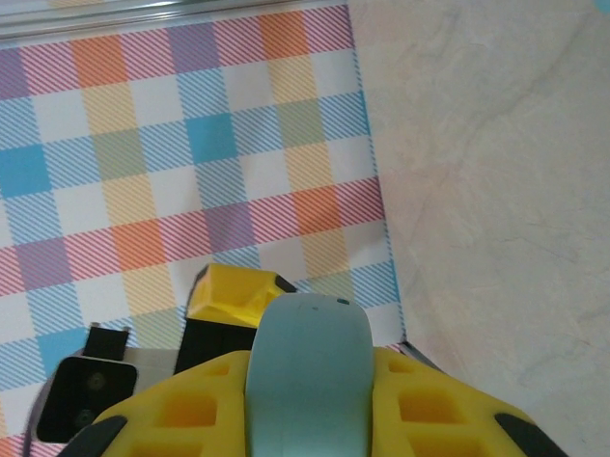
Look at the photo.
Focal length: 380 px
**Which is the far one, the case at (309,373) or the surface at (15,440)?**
The surface at (15,440).

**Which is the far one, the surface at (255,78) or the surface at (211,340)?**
The surface at (255,78).

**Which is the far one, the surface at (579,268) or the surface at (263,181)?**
The surface at (263,181).

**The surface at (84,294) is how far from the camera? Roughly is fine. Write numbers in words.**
Seven hundred eight millimetres.

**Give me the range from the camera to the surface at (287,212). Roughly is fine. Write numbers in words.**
Seven hundred fifty-two millimetres.

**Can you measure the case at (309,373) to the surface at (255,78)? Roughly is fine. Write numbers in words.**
Seven hundred forty-two millimetres.

